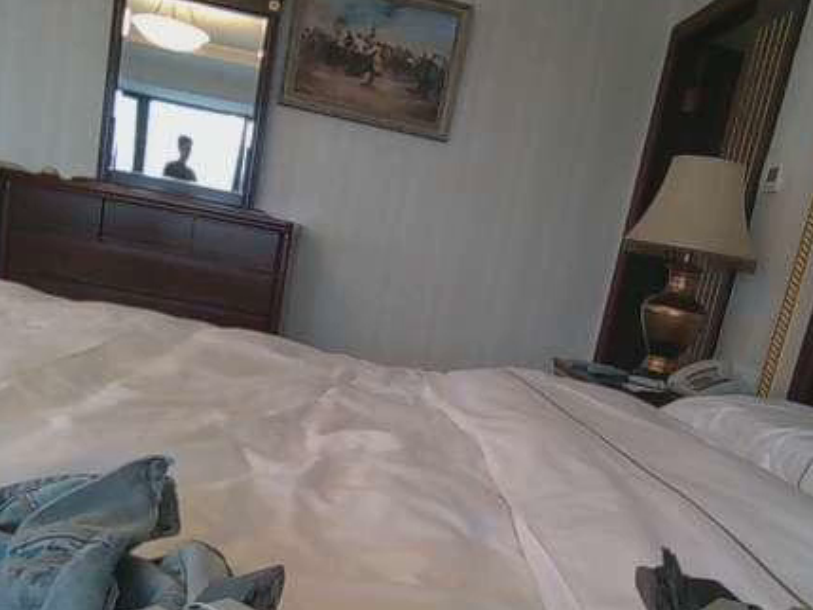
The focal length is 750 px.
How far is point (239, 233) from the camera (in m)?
3.059
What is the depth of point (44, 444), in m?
0.732
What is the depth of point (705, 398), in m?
1.799
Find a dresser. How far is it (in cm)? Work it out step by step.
Position in the image: (76, 239)
Edge pixels: (1, 224), (286, 276)
Apparent size = sqrt((286 - 1)^2 + (276 - 224)^2) = 290 px
Real size ≈ 114.9 cm
Depth = focal length * real size / apparent size = 750 * 114.9 / 290 = 297.2 cm
